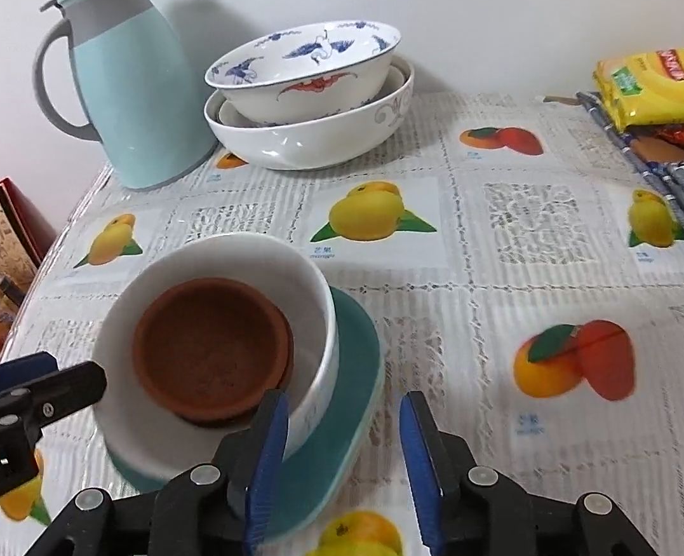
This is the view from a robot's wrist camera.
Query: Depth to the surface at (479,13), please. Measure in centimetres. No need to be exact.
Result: 36 centimetres.
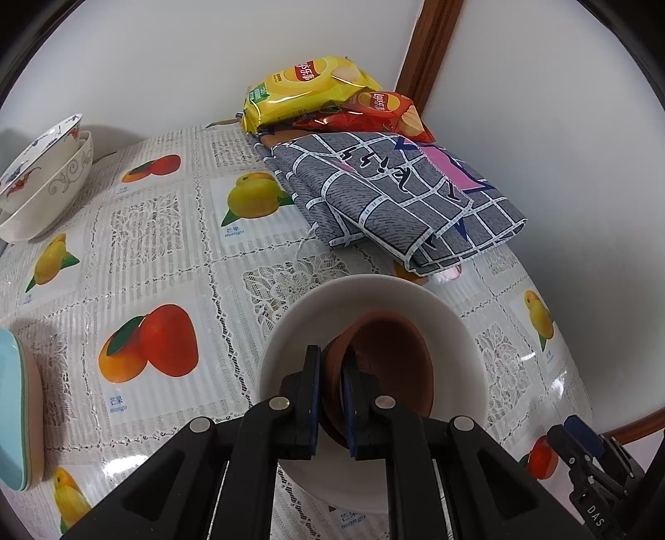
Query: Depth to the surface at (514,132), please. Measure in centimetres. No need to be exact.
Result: 29 centimetres.
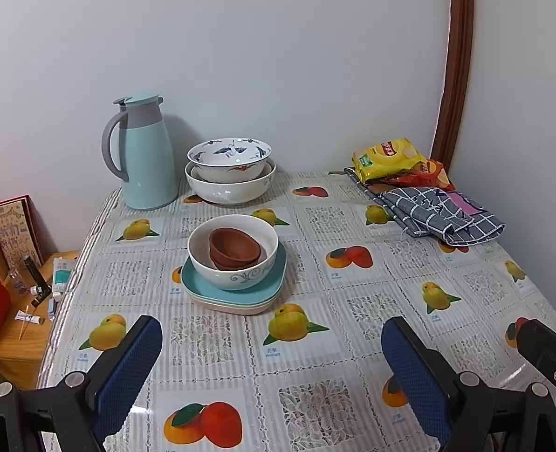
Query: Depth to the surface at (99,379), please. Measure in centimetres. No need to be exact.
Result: 6 centimetres.
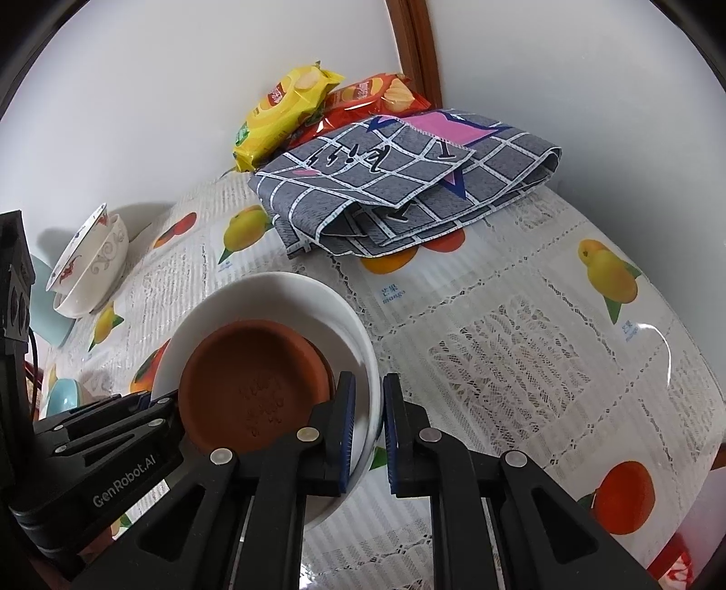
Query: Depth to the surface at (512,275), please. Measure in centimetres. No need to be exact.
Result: 18 centimetres.
